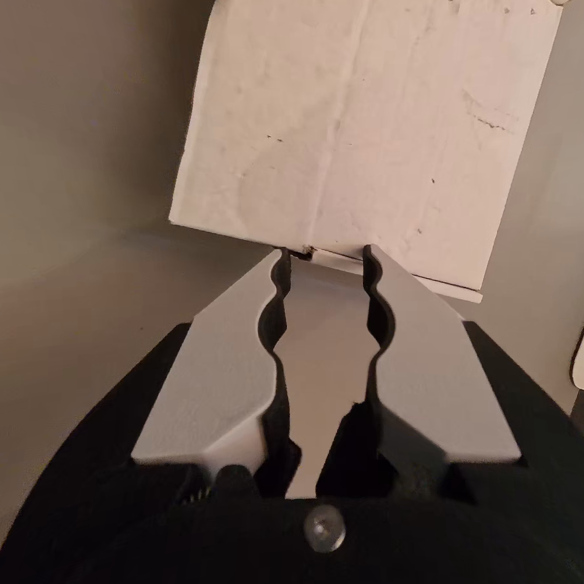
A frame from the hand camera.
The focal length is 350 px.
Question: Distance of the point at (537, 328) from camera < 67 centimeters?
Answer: yes

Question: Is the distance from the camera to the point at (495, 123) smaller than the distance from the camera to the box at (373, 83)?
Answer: no

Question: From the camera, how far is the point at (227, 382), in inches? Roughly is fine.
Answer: Looks like 3 inches.

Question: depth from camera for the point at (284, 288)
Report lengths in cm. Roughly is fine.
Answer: 12 centimeters.

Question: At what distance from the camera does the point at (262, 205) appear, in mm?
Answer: That's 130 millimeters.

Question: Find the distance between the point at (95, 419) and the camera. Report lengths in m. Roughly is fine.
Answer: Depth: 0.07 meters.

